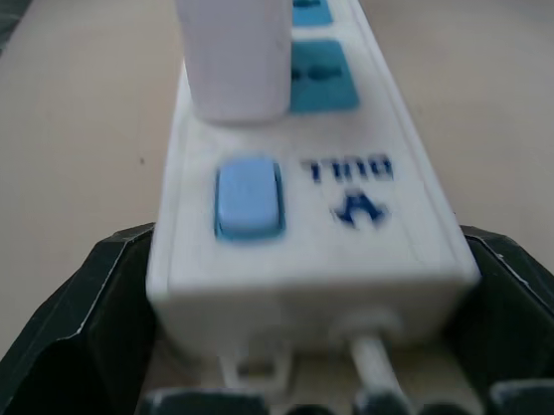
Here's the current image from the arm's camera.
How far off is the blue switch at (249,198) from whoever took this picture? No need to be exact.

The depth of the blue switch at (249,198) is 7 cm.

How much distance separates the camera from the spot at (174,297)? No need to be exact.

The spot at (174,297) lies at roughly 7 cm from the camera.

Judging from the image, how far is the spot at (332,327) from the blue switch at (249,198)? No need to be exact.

The straight-line distance between the spot at (332,327) and the blue switch at (249,198) is 3 cm.

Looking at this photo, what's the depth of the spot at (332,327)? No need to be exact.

The camera is separated from the spot at (332,327) by 8 cm.

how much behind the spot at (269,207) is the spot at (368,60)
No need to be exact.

Relative to the spot at (269,207), the spot at (368,60) is further back by 3 cm.

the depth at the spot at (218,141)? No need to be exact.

The range from the camera to the spot at (218,141) is 9 cm.

